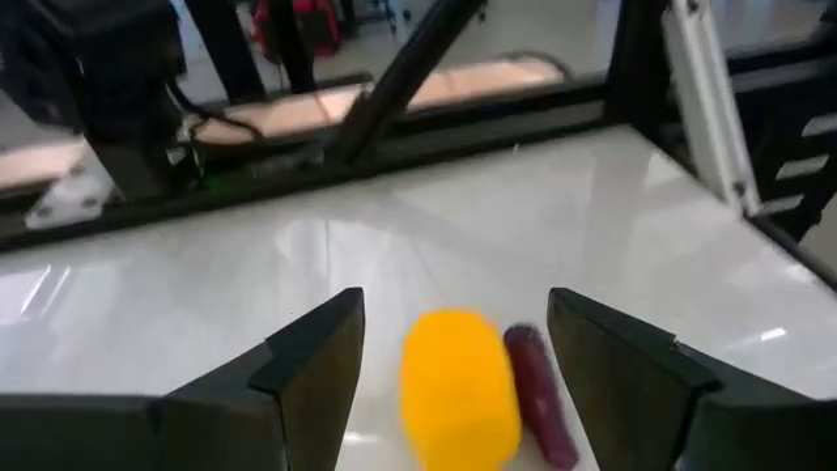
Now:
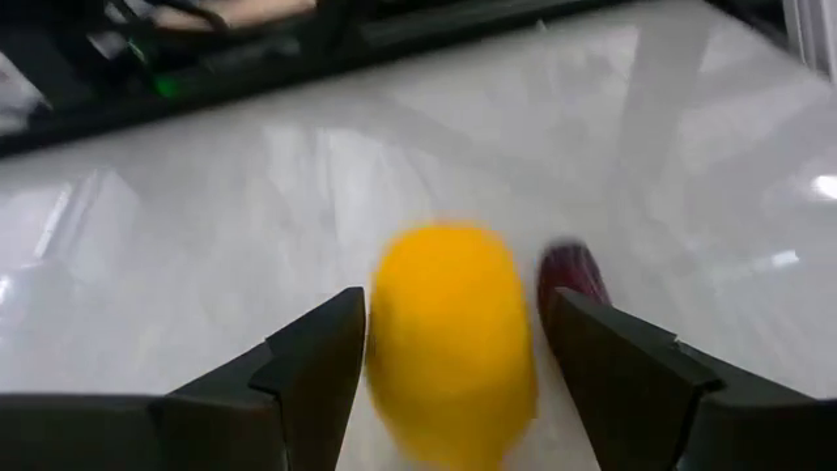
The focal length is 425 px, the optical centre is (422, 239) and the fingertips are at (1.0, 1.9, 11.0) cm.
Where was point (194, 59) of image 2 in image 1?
[239, 165]
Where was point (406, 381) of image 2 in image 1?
[409, 423]
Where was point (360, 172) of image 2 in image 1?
[369, 257]
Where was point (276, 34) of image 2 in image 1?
[309, 148]
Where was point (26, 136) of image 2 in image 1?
[100, 221]
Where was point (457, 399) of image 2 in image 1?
[454, 430]
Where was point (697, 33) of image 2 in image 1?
[638, 159]
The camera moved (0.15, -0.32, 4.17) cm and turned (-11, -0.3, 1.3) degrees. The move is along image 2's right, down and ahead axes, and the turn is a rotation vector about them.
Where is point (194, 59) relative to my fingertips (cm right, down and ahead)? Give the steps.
Match in image 1: (239, 165)
Lens distortion: small, but the parallax is too slight for a reliable depth
Depth: about 23.8 cm
Right of the camera: about -12.9 cm
Down from the camera: about -10.2 cm
From the fingertips = (right, down, depth) - fingertips = (-12.9, -10.2, 23.8) - (1.0, 1.9, 11.0) = (-13.9, -12.1, 12.8) cm
Between the fingers? no
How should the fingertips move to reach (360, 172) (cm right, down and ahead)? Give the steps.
Match in image 1: (369, 257)
Lens distortion: small, but the parallax is too slight for a reliable depth
Depth: about 17.3 cm
Right of the camera = (x - centre x) * depth / focal length = (360 - 422) * 17.3 / 425 = -2.5 cm
Down from the camera = (y - centre y) * depth / focal length = (172 - 239) * 17.3 / 425 = -2.7 cm
From the fingertips = (right, down, depth) - fingertips = (-2.5, -2.7, 17.3) - (1.0, 1.9, 11.0) = (-3.5, -4.6, 6.3) cm
Between the fingers? no
